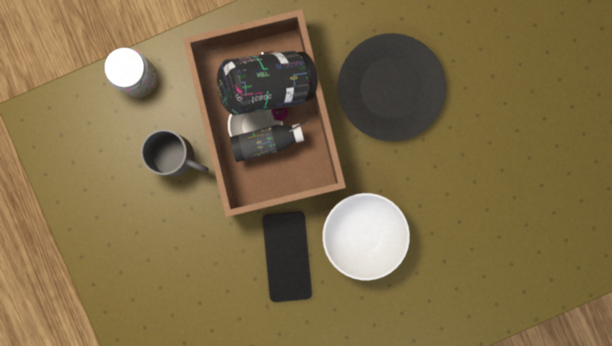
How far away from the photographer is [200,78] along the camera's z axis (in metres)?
1.614

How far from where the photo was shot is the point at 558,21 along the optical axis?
1.703 meters

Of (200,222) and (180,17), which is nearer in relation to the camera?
(200,222)

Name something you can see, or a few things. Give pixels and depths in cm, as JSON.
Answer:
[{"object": "mug", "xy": [169, 153], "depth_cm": 169.1}, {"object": "jar", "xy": [266, 81], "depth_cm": 151.9}]

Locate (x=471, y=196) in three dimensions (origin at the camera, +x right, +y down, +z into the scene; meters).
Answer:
(0.289, 0.041, 1.693)

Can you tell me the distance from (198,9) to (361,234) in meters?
0.909

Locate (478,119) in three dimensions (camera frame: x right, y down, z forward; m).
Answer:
(0.302, -0.094, 1.697)

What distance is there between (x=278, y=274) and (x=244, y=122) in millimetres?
271

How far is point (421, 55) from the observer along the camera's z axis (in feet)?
5.535

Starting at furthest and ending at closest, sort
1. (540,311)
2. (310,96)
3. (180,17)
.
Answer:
(180,17)
(540,311)
(310,96)

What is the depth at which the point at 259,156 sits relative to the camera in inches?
64.27

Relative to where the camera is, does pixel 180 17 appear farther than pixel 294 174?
Yes

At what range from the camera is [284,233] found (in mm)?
1682

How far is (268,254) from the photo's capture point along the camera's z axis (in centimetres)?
168.1

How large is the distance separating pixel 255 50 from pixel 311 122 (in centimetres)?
16.0

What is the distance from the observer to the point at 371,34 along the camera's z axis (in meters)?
1.702

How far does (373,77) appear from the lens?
5.562ft

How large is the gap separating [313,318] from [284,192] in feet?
0.738
